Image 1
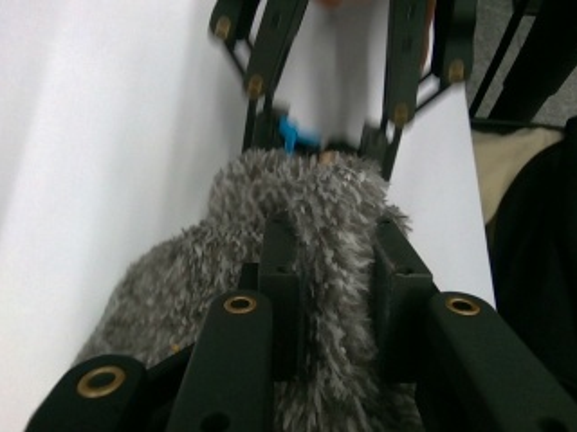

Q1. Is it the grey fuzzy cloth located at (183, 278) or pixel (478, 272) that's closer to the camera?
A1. The grey fuzzy cloth located at (183, 278).

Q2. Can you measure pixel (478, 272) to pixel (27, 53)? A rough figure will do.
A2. 0.26 metres.

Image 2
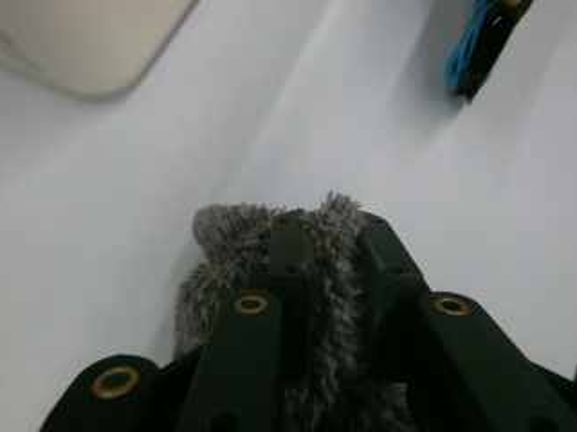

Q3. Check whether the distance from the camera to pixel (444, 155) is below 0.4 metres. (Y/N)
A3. Y.

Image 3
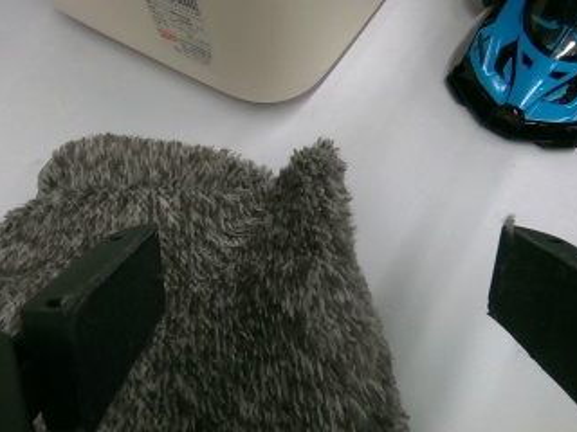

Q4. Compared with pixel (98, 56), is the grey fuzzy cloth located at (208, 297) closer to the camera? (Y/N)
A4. Y.

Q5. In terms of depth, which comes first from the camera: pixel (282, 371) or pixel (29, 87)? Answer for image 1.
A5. Pixel (282, 371).

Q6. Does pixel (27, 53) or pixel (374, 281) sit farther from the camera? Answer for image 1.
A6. Pixel (27, 53).

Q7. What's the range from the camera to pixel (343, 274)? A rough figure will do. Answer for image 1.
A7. 0.08 metres.

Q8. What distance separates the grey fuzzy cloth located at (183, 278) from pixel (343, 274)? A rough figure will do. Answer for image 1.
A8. 0.04 metres.

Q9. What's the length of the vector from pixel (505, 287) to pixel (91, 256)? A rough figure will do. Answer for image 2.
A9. 0.24 metres.

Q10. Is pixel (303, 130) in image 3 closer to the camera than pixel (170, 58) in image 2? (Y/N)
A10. Y.

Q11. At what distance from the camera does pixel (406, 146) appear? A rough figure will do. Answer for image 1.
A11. 0.21 metres.

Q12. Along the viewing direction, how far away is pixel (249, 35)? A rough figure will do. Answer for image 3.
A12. 0.14 metres.

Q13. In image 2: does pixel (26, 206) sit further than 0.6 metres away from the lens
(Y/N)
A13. N.

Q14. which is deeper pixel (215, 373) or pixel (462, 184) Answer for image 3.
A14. Pixel (462, 184).

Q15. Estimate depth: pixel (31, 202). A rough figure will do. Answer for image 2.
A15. 0.24 metres.

